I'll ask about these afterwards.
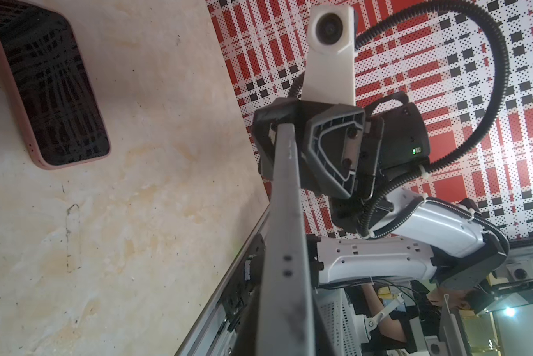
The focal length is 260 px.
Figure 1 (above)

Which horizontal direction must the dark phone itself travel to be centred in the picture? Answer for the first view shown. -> Right.
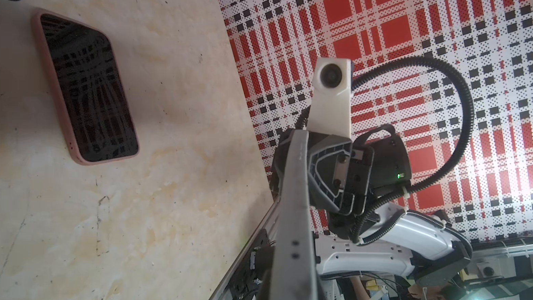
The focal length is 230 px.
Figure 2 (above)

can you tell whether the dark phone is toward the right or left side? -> Left.
